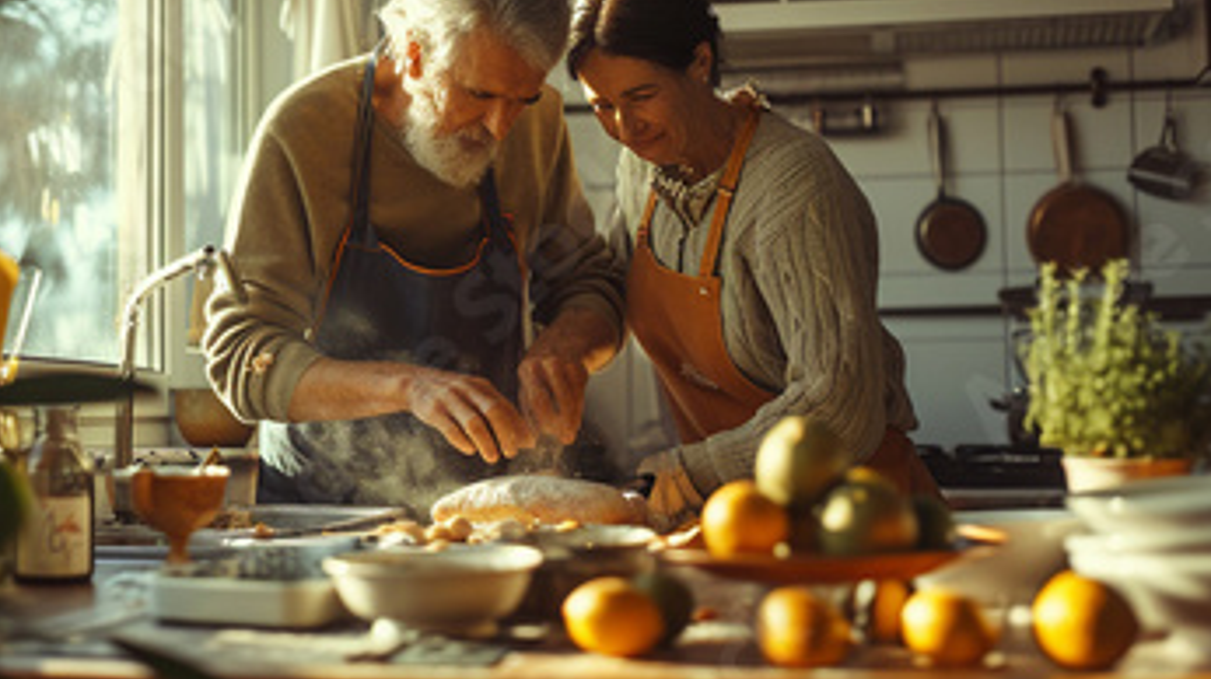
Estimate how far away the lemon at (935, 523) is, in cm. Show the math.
Endpoints: (933, 496), (933, 549)
Real span ≈ 3.5 cm
Span in the image = 549 - 496 = 53 px
Focal length ≈ 1700 px
Distance from the camera = focal length × real span / span in the image = 1700 × 3.5 / 53 = 112.3 cm
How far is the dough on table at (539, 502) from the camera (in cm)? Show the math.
Endpoints: (431, 506), (647, 506)
Real span ≈ 22.6 cm
Span in the image = 647 - 431 = 216 px
Distance from the camera = focal length × real span / span in the image = 1700 × 22.6 / 216 = 177.9 cm
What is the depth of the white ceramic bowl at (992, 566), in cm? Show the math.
Endpoints: (916, 584), (1081, 525)
Real span ≈ 12.9 cm
Span in the image = √((1081 - 916)² + (584 - 525)²) = 175 px
Distance from the camera = focal length × real span / span in the image = 1700 × 12.9 / 175 = 125.3 cm
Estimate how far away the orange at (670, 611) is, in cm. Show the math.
Endpoints: (647, 572), (671, 646)
Real span ≈ 5.0 cm
Span in the image = √((671 - 647)² + (646 - 572)²) = 78 px
Distance from the camera = focal length × real span / span in the image = 1700 × 5.0 / 78 = 109.0 cm
